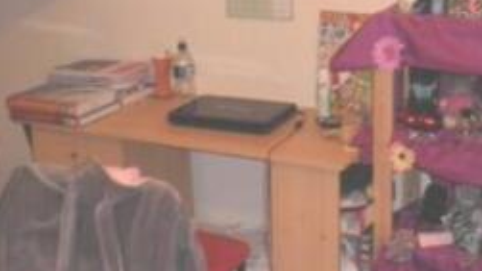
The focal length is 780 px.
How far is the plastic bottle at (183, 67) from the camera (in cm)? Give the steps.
Opposite edges: (183, 39), (183, 94)
Actual span ~ 21.7 cm
Span in the image = 94 - 39 = 55 px
Distance = focal length * actual span / span in the image = 780 * 21.7 / 55 = 307.7 cm
